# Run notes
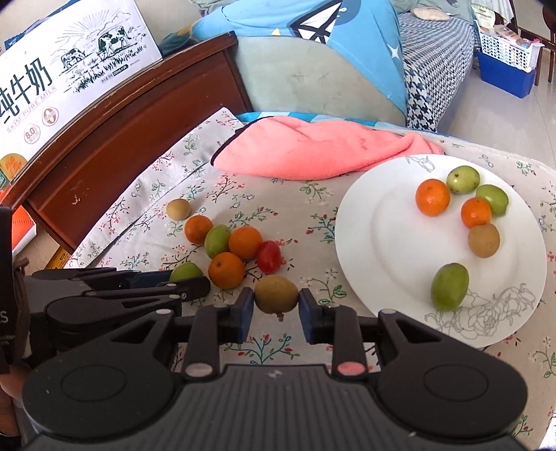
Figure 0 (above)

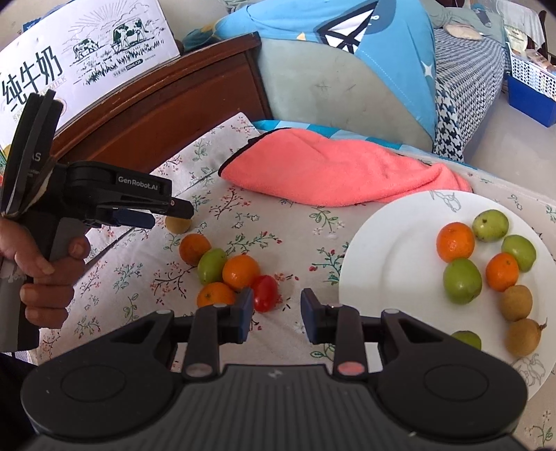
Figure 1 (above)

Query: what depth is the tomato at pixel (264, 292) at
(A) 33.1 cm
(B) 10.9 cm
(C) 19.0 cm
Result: (C)
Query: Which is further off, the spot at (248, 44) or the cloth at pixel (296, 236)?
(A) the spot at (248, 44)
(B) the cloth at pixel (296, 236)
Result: (A)
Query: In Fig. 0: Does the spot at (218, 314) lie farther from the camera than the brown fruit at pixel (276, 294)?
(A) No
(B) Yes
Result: (A)
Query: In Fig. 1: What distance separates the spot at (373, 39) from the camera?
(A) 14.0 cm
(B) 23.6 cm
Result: (B)
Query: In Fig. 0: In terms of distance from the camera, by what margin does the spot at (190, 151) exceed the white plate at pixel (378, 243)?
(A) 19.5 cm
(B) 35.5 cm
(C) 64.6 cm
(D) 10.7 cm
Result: (A)
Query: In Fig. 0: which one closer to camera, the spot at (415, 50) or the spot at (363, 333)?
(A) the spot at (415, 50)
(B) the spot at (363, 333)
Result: (B)
